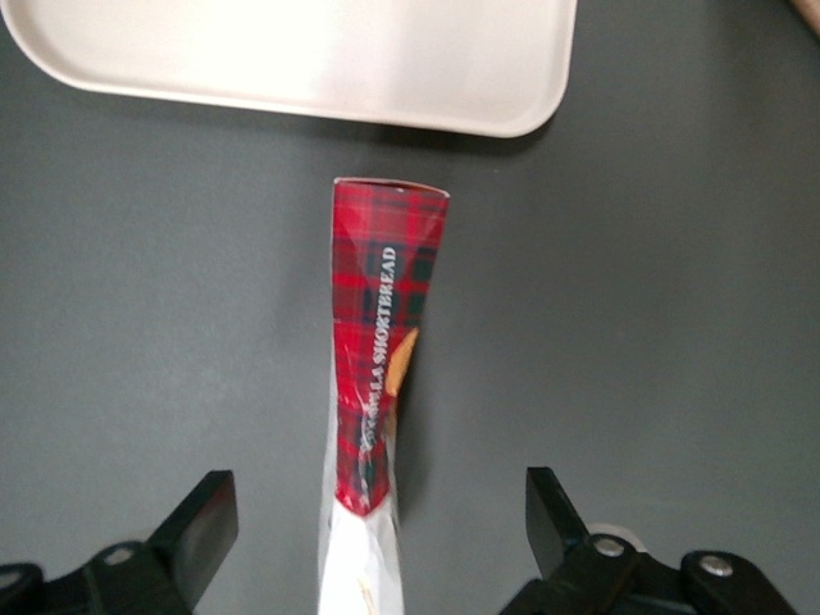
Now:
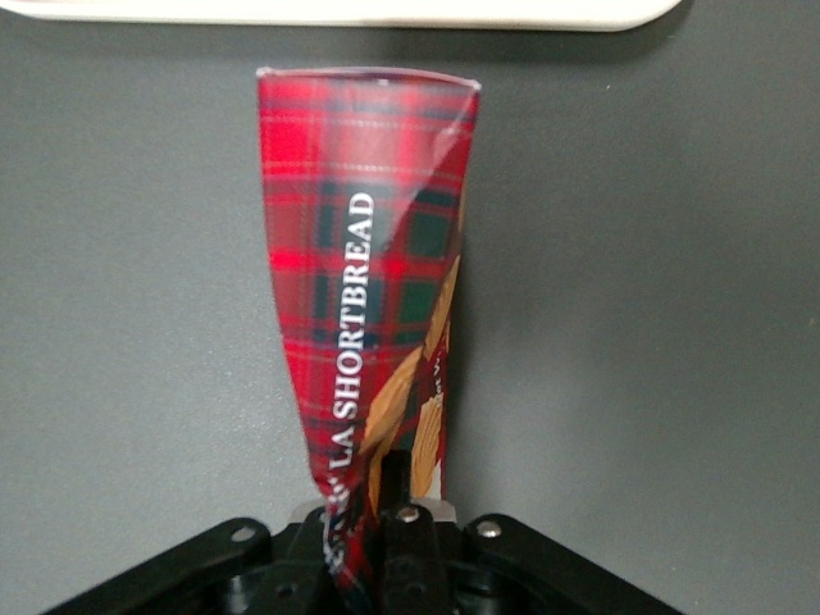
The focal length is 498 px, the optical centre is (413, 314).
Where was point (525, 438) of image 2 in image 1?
[430, 408]
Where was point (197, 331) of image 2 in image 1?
[194, 323]
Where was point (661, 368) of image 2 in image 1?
[523, 361]
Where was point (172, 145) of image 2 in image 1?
[183, 186]
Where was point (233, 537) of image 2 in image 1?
on the gripper
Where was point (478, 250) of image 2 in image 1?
hidden
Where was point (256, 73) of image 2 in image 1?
[250, 140]
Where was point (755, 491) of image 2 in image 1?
[581, 446]
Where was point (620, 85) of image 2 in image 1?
[504, 170]
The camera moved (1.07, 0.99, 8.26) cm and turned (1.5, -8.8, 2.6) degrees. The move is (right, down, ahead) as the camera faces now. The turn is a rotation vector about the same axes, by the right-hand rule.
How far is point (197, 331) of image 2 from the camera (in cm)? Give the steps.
Same point in image 1: (194, 323)
Lens distortion: small
Without the rotation = (194, 323) rotated by (-1.5, 8.8, -2.6) degrees = (281, 343)
Shift in x = 281 − 197 = 84 px
Pixels from centre = 281 − 413 = -132 px
Depth = (focal length × move right − pixels from centre × move ahead) / shift = (498 × 1.07 − (-132) × 8.26) / 84 = (532.86 − (-1090.32)) / 84 = 1623.18 / 84 = 19.3 cm
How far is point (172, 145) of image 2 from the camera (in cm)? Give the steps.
Same point in image 1: (183, 186)
Lens distortion: small
Without the rotation = (183, 186) rotated by (-1.5, 8.8, -2.6) degrees = (267, 215)
Shift in x = 267 − 172 = 95 px
Pixels from centre = 267 − 413 = -146 px
Depth = (focal length × move right − pixels from centre × move ahead) / shift = (498 × 1.07 − (-146) × 8.26) / 95 = (532.86 − (-1205.96)) / 95 = 1738.82 / 95 = 18.3 cm
